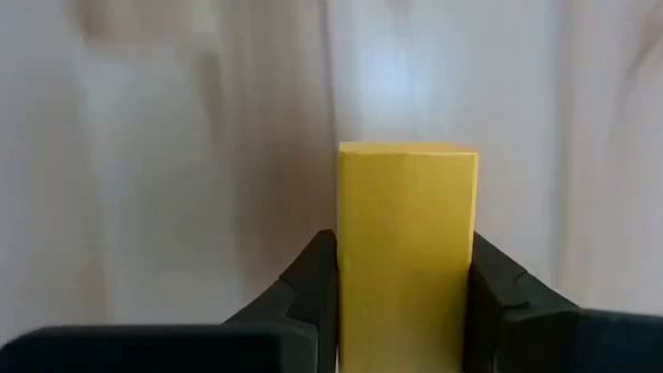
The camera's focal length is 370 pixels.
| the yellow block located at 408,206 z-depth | 8 centimeters. |
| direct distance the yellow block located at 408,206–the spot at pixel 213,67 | 8 centimeters. |
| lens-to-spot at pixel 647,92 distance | 13 centimeters. |
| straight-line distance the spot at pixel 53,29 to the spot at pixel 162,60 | 3 centimeters. |
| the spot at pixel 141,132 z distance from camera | 12 centimeters. |
